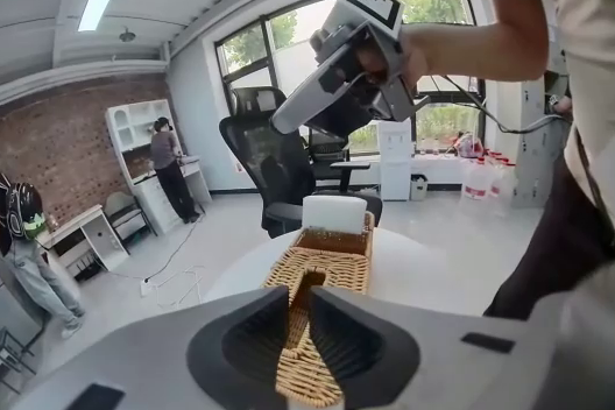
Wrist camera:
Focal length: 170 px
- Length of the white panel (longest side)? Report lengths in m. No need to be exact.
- About 0.11 metres, I think.
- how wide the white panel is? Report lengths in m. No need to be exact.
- Close to 0.06 metres.
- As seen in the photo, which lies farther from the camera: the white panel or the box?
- The white panel is more distant.
